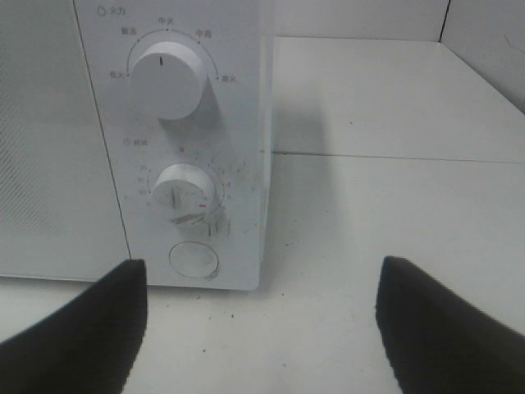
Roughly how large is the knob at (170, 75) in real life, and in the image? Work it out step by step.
Real size: about 3.9 cm
Edge pixels: (147, 111), (189, 48)
Apparent size = sqrt((189 - 147)^2 + (111 - 48)^2) = 76 px
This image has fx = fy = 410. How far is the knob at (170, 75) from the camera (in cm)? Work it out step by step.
Distance from the camera = focal length * real size / apparent size = 410 * 3.9 / 76 = 21.0 cm
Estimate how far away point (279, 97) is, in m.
0.692
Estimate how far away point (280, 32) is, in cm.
102.8
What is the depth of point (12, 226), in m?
0.290
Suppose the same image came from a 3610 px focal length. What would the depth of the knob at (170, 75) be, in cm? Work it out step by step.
Distance from the camera = focal length * real size / apparent size = 3610 * 3.9 / 76 = 185.2 cm
